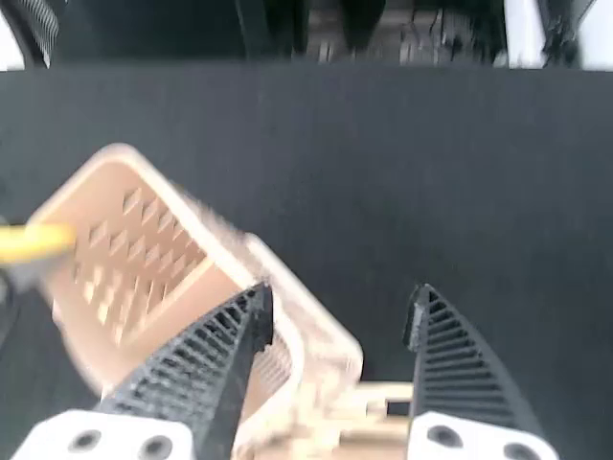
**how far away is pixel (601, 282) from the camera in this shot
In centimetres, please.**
Approximately 31.0 cm.

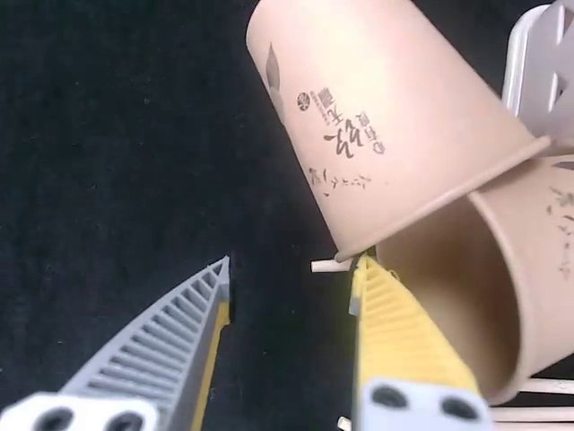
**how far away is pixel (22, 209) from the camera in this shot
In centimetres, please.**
Approximately 17.2 cm.

